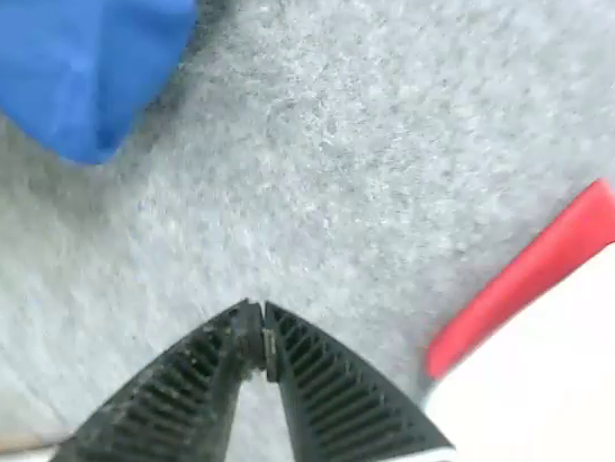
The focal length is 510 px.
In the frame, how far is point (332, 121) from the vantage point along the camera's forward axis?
0.274 metres

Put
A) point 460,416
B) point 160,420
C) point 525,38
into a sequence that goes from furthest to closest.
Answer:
point 525,38, point 460,416, point 160,420

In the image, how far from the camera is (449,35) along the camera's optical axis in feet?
0.920

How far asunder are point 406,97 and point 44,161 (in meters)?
0.190

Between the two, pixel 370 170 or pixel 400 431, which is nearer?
pixel 400 431

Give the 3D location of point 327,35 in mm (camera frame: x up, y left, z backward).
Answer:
(101, -10, -267)

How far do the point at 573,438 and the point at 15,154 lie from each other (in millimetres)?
319

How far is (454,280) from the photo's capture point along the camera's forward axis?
0.996 feet

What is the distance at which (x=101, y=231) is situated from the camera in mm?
259

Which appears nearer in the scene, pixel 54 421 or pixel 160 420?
pixel 160 420

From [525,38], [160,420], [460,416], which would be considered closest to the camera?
[160,420]

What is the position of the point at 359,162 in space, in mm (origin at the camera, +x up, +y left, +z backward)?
(37, -29, -281)

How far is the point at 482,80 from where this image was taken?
28.8cm

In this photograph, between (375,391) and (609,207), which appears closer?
(375,391)

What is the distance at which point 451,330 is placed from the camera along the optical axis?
290 mm

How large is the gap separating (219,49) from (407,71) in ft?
0.329

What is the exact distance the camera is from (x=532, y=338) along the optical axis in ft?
0.859

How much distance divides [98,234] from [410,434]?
214mm

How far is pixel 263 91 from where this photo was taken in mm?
265

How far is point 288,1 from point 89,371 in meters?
0.219

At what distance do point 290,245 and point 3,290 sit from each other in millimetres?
148

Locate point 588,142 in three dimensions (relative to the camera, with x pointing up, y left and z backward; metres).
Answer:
(0.052, -0.164, -0.308)

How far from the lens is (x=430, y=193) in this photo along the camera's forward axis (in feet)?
0.958
